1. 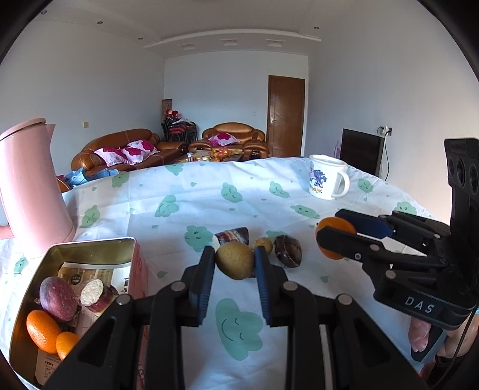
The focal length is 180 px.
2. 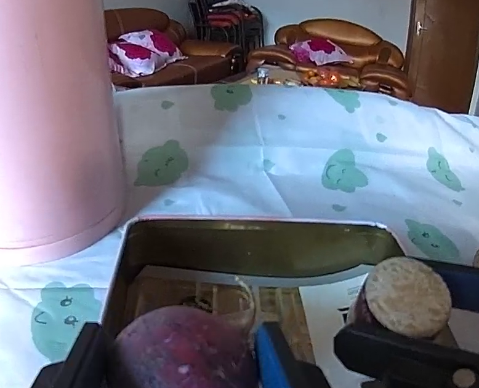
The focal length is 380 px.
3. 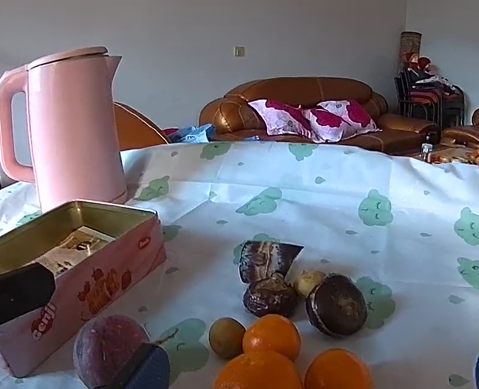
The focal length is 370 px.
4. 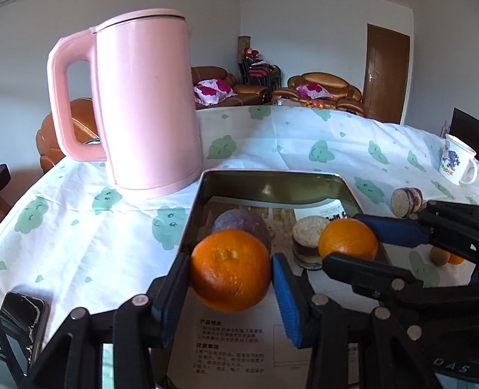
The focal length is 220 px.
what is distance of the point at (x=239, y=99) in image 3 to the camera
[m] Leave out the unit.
2.86
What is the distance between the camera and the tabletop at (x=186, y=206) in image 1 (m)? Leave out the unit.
0.36
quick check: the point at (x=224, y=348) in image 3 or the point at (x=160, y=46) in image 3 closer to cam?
point at (x=224, y=348) in image 3
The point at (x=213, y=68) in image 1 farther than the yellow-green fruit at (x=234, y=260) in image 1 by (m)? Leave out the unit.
3.35
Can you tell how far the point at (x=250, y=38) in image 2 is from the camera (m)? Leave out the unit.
3.95
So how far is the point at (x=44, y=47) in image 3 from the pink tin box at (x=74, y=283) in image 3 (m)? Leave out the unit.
2.49
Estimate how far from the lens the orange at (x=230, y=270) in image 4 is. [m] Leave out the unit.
0.10
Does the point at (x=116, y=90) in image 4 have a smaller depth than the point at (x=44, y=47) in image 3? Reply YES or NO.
YES
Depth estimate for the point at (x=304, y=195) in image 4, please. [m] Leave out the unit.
0.24
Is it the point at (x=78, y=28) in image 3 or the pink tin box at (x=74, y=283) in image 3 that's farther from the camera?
point at (x=78, y=28) in image 3
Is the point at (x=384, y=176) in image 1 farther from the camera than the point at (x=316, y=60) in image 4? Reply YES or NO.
NO
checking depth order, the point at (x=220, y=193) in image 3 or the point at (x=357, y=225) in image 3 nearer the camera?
point at (x=357, y=225) in image 3
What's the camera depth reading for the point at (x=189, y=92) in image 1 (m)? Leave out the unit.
3.76
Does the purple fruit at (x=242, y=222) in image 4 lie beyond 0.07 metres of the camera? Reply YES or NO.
YES
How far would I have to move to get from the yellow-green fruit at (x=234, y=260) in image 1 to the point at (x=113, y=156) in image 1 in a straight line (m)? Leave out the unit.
2.41
